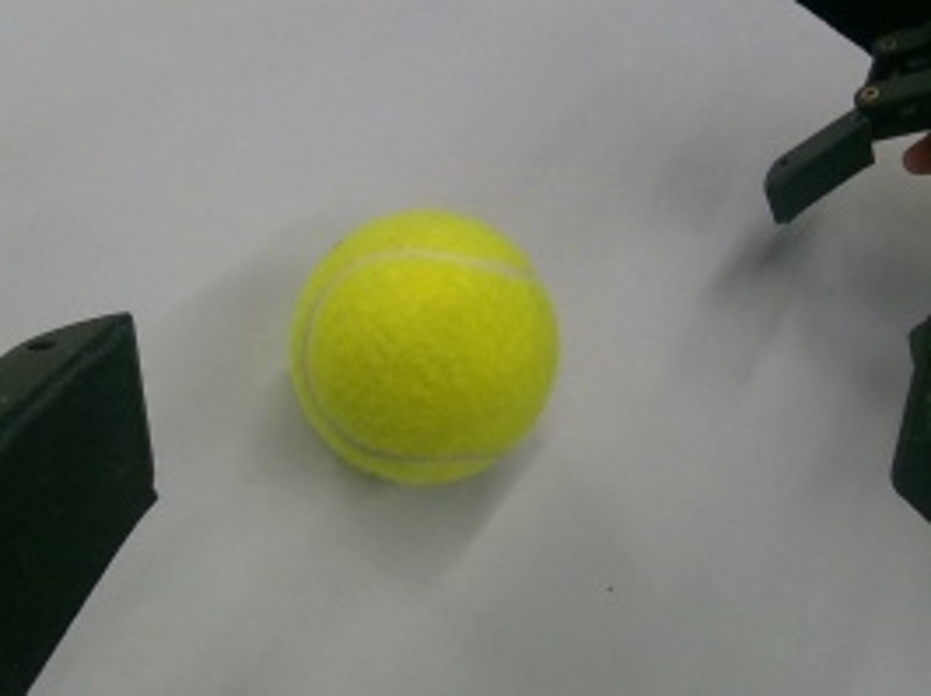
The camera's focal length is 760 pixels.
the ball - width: 6.1 cm
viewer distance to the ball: 16.0 cm
